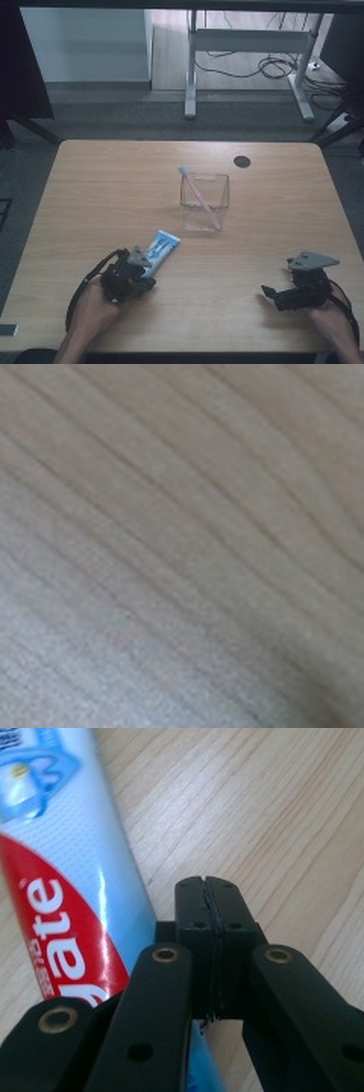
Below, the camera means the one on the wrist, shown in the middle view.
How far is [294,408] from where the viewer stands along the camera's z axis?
0.143 meters

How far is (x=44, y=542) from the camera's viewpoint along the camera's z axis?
0.120 meters

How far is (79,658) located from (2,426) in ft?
0.140

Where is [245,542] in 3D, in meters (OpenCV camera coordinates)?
(0.009, -0.001, 0.129)

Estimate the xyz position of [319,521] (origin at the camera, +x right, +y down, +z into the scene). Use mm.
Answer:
(21, -4, 134)

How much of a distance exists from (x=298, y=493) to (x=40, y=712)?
0.057m

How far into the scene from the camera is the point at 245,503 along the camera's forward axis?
13.2cm

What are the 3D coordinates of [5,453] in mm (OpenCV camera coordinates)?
(-29, -15, 125)

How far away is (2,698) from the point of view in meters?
0.107

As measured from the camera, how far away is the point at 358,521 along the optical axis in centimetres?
13.6

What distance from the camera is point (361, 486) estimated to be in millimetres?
139

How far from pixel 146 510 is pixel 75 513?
1.2 cm

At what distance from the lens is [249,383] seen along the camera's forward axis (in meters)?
0.144

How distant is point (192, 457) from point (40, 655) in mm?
44

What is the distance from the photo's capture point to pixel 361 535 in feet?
0.441

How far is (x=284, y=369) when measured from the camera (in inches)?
5.80

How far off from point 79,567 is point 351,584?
0.042m
